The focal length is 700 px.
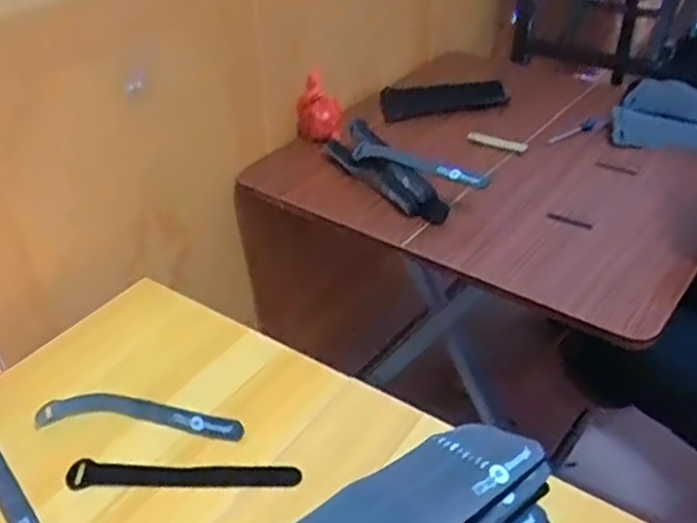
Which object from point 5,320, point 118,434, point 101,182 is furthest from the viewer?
point 101,182

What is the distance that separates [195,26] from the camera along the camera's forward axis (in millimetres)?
843

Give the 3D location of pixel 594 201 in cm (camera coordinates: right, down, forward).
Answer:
(30.7, -7.5, 87.0)

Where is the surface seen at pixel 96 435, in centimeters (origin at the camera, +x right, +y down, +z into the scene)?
(-22.5, 15.6, 62.2)

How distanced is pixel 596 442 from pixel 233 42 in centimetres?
89.7

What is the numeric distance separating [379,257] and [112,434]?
0.444 m

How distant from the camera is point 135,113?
0.820 metres

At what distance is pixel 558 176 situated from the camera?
914mm

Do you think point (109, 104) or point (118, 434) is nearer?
point (118, 434)

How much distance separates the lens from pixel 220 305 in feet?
3.354

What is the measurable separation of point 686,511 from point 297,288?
779mm

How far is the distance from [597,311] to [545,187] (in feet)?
0.568

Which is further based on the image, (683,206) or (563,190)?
(563,190)

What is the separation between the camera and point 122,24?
77.0 centimetres

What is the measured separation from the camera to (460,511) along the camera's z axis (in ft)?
1.432

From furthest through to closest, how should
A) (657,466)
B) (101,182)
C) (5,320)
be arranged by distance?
(657,466) → (101,182) → (5,320)

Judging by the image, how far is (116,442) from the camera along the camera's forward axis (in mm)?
616

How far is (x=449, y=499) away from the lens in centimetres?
44.3

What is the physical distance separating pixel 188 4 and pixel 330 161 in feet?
0.890

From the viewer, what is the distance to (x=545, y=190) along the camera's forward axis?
91.2 centimetres

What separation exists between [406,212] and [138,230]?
33.4 centimetres

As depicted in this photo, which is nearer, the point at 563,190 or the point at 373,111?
the point at 563,190

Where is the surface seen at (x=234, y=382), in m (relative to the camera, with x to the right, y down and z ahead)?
(-0.117, 0.124, 0.714)
